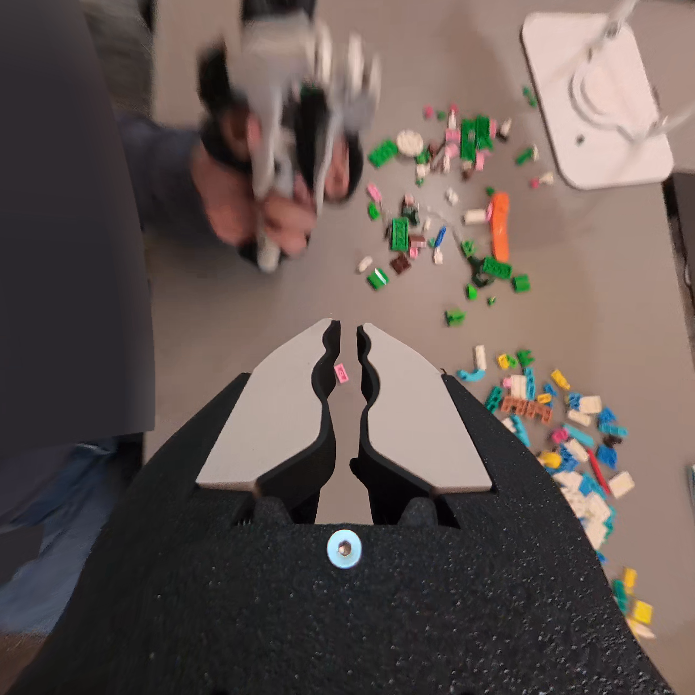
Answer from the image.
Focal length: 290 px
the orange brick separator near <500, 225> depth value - 0.310 m.
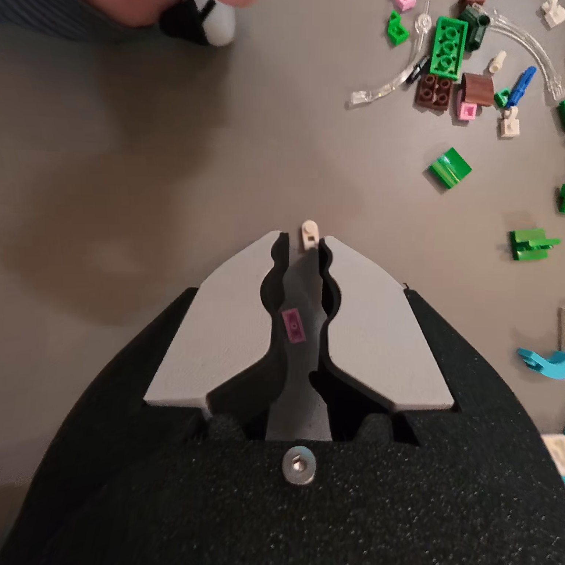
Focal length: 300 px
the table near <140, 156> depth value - 0.150 m.
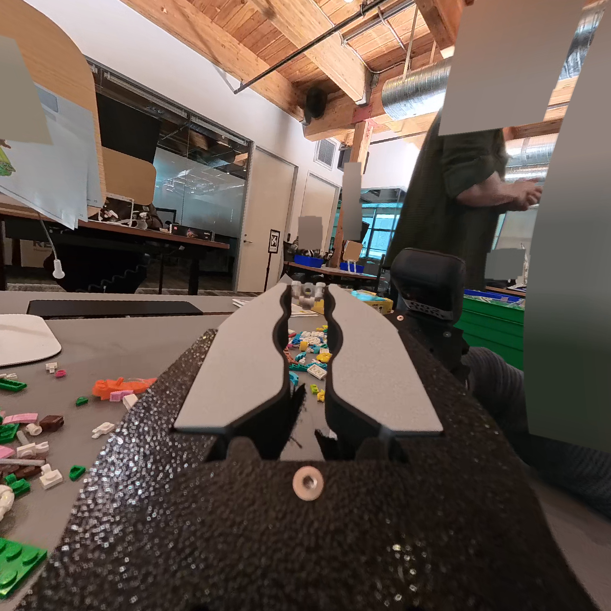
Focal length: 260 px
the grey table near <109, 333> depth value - 0.360 m.
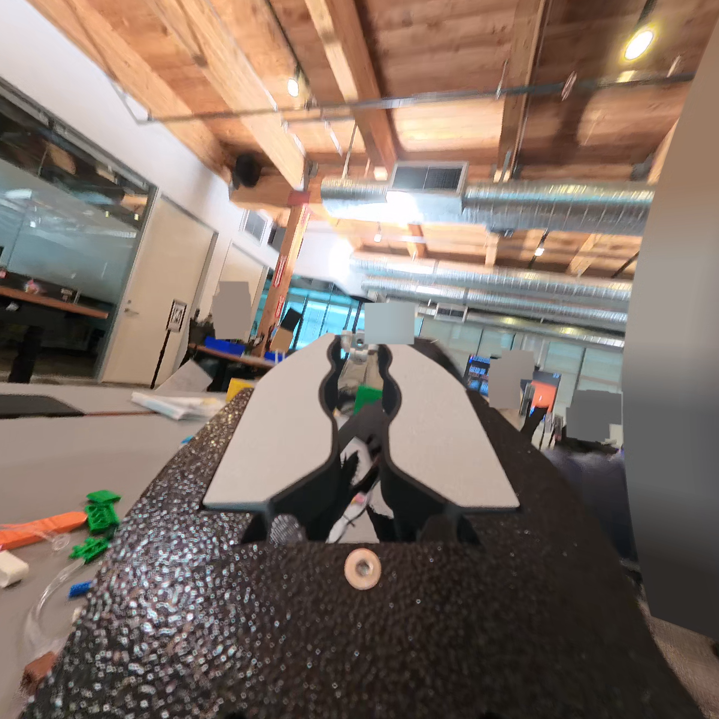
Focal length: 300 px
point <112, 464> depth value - 0.303 m.
